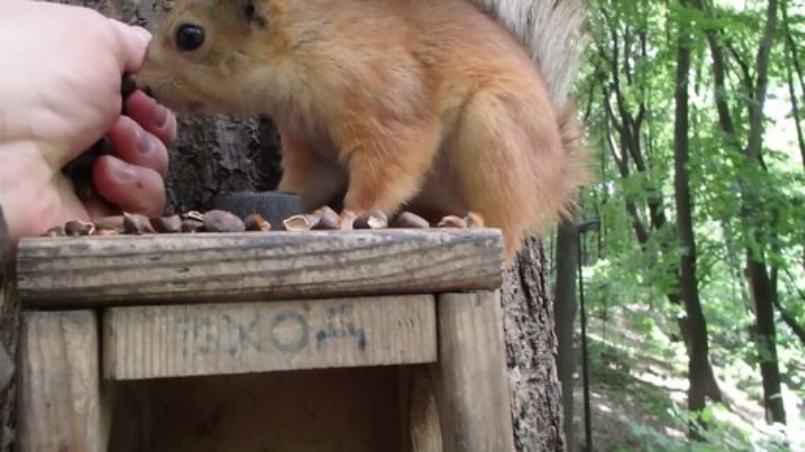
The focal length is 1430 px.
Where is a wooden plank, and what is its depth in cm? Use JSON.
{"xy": [256, 267], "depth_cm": 62.2}
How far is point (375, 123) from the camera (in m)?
0.817
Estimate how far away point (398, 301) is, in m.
0.645
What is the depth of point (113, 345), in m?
0.618
